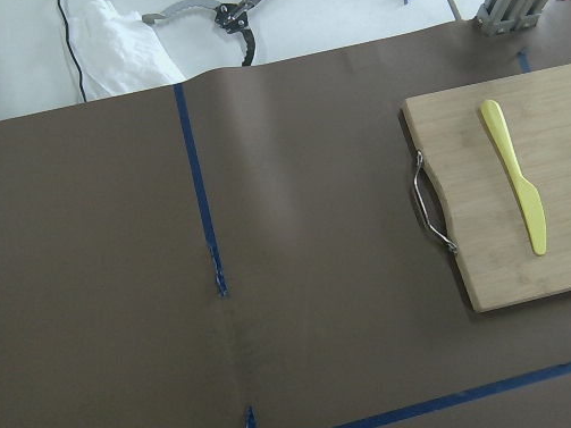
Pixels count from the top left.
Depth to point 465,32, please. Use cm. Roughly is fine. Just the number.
63
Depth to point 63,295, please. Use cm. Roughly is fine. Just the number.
54
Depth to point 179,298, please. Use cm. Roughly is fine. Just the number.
54
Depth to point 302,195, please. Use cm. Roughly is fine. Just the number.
57
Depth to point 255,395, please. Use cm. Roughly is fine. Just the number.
50
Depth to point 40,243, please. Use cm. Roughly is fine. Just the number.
56
